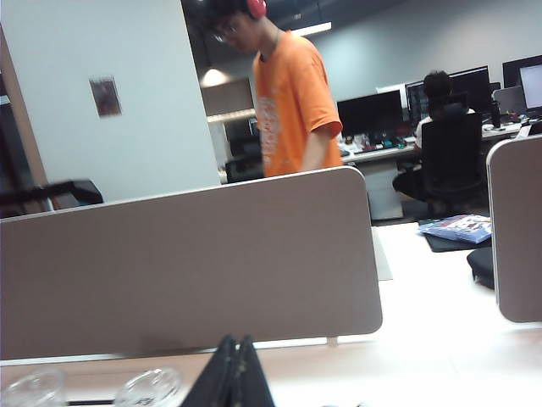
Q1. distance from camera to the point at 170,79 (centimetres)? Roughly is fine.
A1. It's about 231 centimetres away.

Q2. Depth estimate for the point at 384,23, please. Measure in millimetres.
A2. Roughly 4694 millimetres.

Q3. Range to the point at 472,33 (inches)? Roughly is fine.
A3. The depth is 175 inches.

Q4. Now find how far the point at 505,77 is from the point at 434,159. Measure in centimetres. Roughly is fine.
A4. It's about 200 centimetres.

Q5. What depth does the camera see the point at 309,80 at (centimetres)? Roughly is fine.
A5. Approximately 128 centimetres.

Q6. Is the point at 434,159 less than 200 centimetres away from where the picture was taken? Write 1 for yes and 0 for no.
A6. 0

